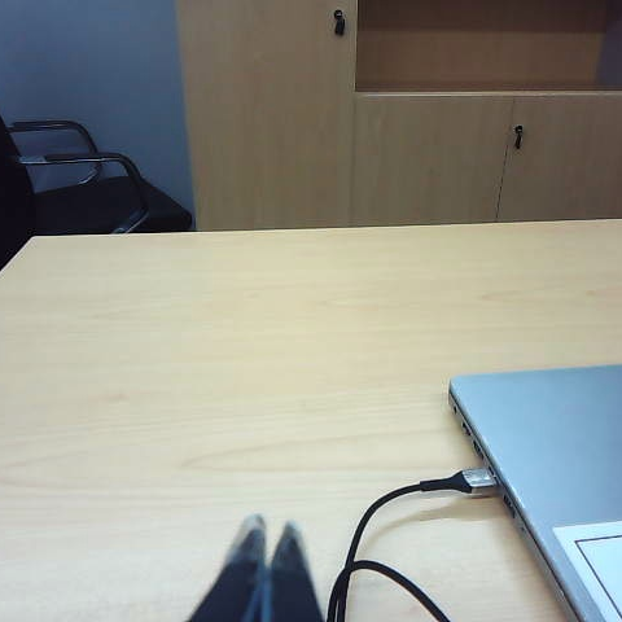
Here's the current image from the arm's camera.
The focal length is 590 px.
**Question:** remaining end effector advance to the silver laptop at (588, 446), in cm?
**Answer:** 18.9 centimeters forward.

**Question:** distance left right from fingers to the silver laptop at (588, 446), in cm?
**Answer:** Around 15.3 centimeters right.

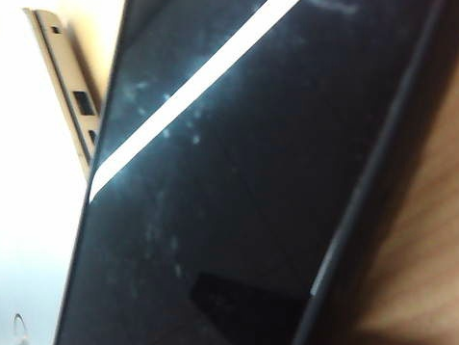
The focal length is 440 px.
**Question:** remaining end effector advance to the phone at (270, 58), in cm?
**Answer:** 1.4 centimeters forward.

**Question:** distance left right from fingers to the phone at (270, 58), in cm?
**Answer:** Around 2.7 centimeters right.

